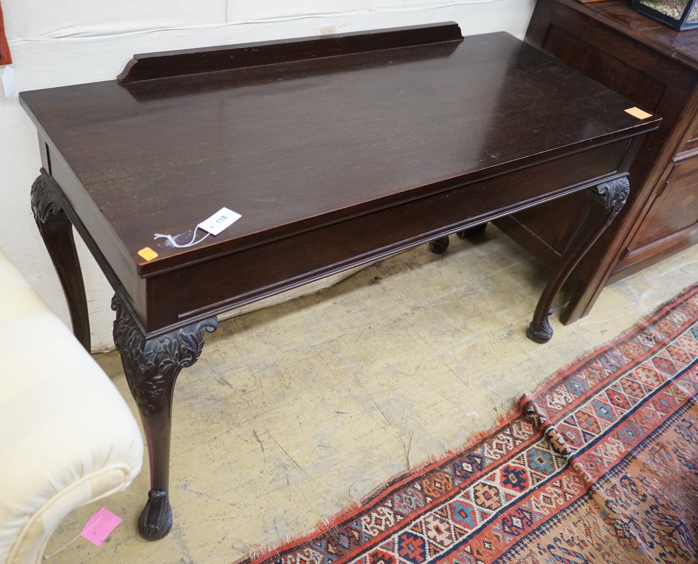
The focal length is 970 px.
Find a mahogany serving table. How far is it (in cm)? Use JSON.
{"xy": [303, 174], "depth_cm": 170.9}
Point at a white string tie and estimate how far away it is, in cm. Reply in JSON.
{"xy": [178, 244], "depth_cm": 151.8}
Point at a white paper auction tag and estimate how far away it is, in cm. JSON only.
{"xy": [219, 220], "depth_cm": 157.3}
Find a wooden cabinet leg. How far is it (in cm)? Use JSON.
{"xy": [156, 400], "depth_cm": 164.9}
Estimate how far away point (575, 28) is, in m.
2.413
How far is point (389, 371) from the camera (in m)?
2.437
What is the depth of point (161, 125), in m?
1.761
